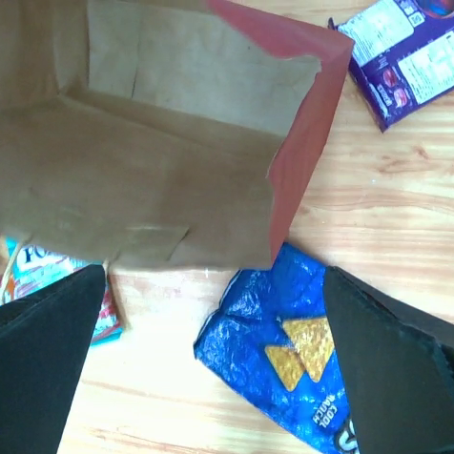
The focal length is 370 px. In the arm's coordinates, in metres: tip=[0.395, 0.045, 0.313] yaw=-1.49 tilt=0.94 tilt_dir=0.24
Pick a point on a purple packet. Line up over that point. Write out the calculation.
Purple packet: at (420, 48)
Where the gripper would land: (273, 258)
Error right in the image ~ 0.153 m
Error up in the image ~ 0.219 m
Image right, in the arm's axes = (cos(yaw), sin(yaw)) = (cos(-1.49), sin(-1.49)) = (0.081, -0.997)
Image up, in the arm's axes = (-sin(yaw), cos(yaw)) = (0.997, 0.081)
Move = error right * image right + error up * image up = 0.153 * (0.081, -0.997) + 0.219 * (0.997, 0.081) = (0.231, -0.135) m
New position = tip + move = (0.395, 0.045) + (0.231, -0.135) = (0.626, -0.090) m
Length of the move = sqrt(0.231**2 + (-0.135)**2) = 0.268 m
Lined up before the move (within 0.02 m)? 0.268 >= 0.02, so no
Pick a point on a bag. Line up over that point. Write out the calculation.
Bag: at (136, 134)
Where the gripper would land: (273, 258)
Error right in the image ~ -0.152 m
Error up in the image ~ 0.140 m
Image right, in the arm's axes = (cos(yaw), sin(yaw)) = (cos(-1.49), sin(-1.49)) = (0.081, -0.997)
Image up, in the arm's axes = (-sin(yaw), cos(yaw)) = (0.997, 0.081)
Move = error right * image right + error up * image up = -0.152 * (0.081, -0.997) + 0.140 * (0.997, 0.081) = (0.127, 0.163) m
New position = tip + move = (0.395, 0.045) + (0.127, 0.163) = (0.522, 0.208) m
Length of the move = sqrt(0.127**2 + 0.163**2) = 0.207 m
Lined up before the move (within 0.02 m)? 0.207 >= 0.02, so no
